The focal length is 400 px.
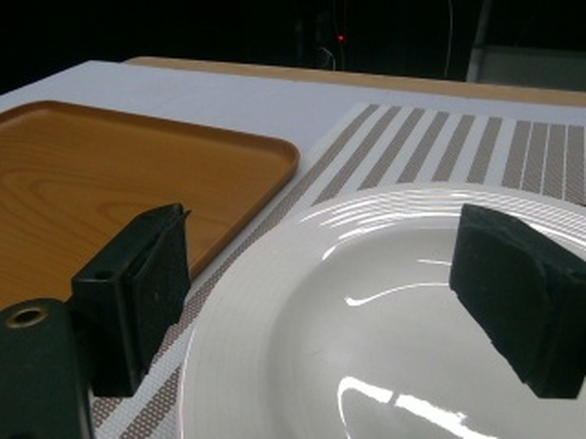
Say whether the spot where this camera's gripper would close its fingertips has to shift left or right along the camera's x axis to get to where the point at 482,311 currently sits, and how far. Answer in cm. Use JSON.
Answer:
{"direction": "right", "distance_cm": 3.5}

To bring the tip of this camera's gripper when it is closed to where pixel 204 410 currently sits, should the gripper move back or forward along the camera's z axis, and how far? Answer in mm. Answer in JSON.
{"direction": "forward", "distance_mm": 23}

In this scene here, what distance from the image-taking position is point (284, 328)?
0.17 m

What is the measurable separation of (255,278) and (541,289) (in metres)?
0.13

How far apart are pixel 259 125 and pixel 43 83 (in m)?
0.41

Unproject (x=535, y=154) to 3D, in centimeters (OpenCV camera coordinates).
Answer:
(18.5, -4.9, 30.3)

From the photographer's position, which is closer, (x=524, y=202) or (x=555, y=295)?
(x=555, y=295)

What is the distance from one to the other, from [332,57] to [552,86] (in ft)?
3.04

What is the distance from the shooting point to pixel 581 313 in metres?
0.07

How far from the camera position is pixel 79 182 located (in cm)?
32.4

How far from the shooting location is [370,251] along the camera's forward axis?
0.20 metres

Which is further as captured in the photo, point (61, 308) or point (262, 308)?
point (262, 308)

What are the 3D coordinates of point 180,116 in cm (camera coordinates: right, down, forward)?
(-12.3, -11.3, 43.2)

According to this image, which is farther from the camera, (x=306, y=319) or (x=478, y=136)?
(x=478, y=136)

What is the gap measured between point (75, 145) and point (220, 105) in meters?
0.15

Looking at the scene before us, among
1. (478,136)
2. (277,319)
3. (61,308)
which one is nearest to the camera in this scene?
(61,308)

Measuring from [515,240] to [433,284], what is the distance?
0.12 metres

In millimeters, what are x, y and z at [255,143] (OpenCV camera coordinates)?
(-32, -65, 342)

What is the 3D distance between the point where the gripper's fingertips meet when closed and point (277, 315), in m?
0.07

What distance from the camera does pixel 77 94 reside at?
0.53 metres

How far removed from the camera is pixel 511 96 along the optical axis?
435 mm

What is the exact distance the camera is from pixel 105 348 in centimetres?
6.9

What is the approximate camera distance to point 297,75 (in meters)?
0.56

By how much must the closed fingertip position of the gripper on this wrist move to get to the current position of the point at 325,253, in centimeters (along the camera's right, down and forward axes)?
(0.8, 1.0, 8.6)

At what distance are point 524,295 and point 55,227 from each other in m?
0.29

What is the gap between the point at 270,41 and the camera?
4.963 feet

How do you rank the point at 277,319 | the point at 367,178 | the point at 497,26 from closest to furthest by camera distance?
1. the point at 277,319
2. the point at 367,178
3. the point at 497,26
